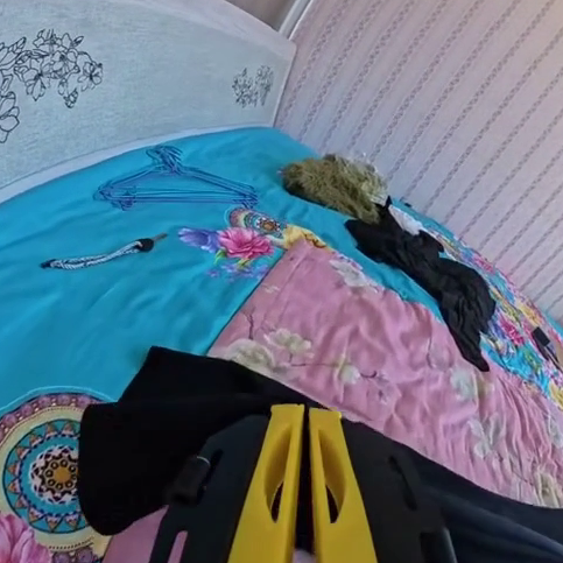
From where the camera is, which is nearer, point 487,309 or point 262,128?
point 487,309

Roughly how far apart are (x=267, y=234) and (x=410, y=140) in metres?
1.410

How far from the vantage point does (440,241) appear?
1585 mm

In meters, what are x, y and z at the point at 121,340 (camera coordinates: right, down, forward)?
(-0.226, 0.070, 0.435)

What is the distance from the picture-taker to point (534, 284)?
73.63 inches

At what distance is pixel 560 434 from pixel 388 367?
2.360 feet

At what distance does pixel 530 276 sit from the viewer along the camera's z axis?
1.862m

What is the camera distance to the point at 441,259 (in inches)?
48.62

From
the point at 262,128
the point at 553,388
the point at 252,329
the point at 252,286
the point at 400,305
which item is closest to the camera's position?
the point at 252,329

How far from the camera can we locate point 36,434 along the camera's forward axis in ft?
0.932

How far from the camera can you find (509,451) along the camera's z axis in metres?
0.567

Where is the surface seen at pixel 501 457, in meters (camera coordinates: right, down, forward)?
(0.489, 0.348, 0.539)

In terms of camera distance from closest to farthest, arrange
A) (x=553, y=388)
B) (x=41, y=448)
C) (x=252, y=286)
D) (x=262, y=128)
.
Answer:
(x=41, y=448) → (x=252, y=286) → (x=553, y=388) → (x=262, y=128)

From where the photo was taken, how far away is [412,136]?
5.877 feet

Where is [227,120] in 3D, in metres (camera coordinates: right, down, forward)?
(-0.233, -0.709, 1.401)

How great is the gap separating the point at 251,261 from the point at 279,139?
124.7 centimetres

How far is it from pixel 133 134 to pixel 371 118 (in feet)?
4.573

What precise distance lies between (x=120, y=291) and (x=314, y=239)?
1.784 ft

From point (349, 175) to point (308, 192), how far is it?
0.841 feet

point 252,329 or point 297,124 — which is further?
point 297,124

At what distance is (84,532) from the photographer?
0.725 feet

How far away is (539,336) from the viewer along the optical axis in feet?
4.164

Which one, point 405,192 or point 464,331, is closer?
point 464,331
